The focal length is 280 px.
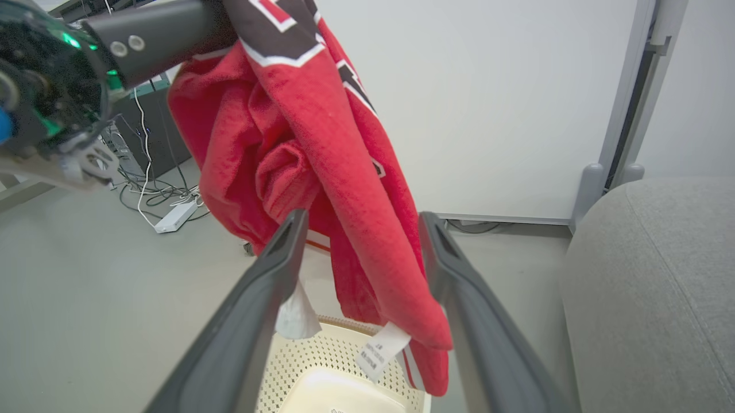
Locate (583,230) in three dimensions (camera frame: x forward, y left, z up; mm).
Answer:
(449, -357, -43)

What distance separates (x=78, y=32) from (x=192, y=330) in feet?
2.69

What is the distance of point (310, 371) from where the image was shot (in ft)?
1.83

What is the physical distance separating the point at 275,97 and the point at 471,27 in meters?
0.62

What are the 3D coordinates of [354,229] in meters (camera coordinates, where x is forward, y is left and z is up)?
(0.111, 0.005, -0.010)

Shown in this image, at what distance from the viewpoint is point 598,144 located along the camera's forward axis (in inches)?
24.07

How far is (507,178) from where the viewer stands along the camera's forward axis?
2.355 ft

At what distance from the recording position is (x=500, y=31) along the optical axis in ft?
1.81

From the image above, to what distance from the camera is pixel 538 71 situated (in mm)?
570

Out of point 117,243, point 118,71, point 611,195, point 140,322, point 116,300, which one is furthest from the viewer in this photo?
point 117,243

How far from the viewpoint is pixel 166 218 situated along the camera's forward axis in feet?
3.97

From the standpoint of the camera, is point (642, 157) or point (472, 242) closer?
point (642, 157)

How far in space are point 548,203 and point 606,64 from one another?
339 millimetres

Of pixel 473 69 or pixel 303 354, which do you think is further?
pixel 473 69

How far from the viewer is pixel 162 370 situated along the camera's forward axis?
62.1 centimetres

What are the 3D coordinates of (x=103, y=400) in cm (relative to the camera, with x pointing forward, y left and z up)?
(58.8, 59.0, -44.2)

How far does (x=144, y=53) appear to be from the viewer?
96 millimetres

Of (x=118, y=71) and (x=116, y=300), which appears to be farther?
(x=116, y=300)

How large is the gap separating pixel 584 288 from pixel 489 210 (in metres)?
0.40

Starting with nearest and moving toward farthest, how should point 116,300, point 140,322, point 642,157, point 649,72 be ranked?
point 649,72, point 642,157, point 140,322, point 116,300

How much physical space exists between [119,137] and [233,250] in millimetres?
1172

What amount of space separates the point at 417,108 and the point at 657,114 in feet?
1.63

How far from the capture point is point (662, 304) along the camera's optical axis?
0.26 metres
